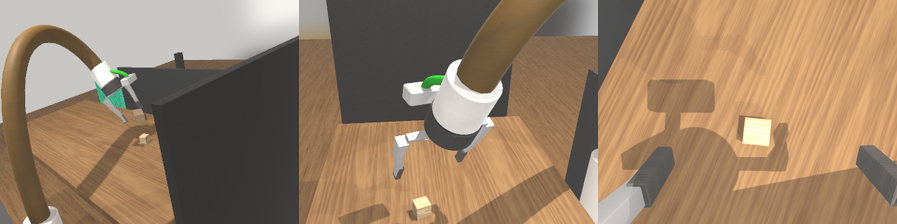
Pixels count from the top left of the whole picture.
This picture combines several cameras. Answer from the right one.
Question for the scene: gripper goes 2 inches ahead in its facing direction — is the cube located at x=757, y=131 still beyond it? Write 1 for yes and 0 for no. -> 1
